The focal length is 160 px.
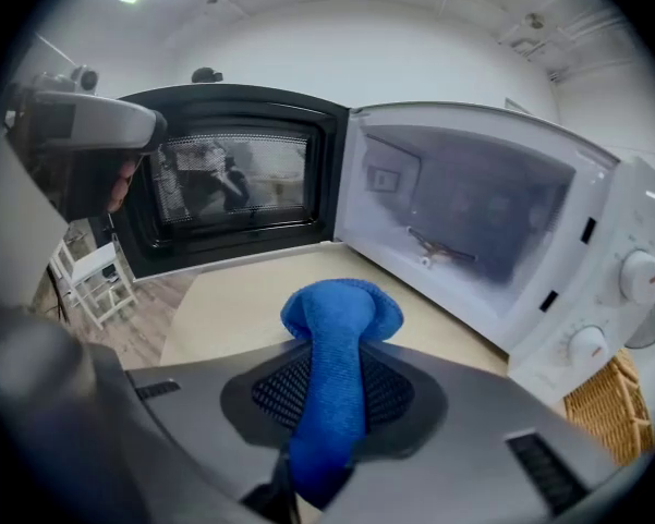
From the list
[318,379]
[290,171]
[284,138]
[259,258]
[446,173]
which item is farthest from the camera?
[446,173]

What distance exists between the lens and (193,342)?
0.137 meters

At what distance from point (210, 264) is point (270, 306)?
12.7 centimetres

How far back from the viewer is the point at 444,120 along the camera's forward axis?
0.121 meters

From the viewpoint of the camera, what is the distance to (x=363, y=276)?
26.3 cm

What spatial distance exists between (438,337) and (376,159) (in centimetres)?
32.8

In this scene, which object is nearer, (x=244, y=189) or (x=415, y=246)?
(x=244, y=189)

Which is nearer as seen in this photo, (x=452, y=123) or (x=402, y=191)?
(x=452, y=123)

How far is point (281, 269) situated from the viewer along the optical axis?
25.7cm

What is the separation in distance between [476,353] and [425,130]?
0.284 metres

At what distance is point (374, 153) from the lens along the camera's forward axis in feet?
0.891

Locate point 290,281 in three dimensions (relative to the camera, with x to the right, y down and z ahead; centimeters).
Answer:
(-5.4, 2.9, 23.6)

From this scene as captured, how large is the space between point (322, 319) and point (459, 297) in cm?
18.5

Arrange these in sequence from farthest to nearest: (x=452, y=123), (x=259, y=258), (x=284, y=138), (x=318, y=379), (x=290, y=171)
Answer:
1. (x=259, y=258)
2. (x=290, y=171)
3. (x=284, y=138)
4. (x=452, y=123)
5. (x=318, y=379)

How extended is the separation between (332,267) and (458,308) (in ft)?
0.642

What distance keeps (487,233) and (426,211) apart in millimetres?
160

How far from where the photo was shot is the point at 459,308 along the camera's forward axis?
17.1 cm

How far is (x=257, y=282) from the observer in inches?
8.89

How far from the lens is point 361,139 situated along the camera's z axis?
0.227 meters

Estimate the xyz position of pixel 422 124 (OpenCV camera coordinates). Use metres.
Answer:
(0.111, -0.163, 0.142)

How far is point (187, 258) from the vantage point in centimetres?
20.2

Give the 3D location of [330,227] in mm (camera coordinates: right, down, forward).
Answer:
(6, -66, 305)

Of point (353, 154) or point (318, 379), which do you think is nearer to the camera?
point (318, 379)
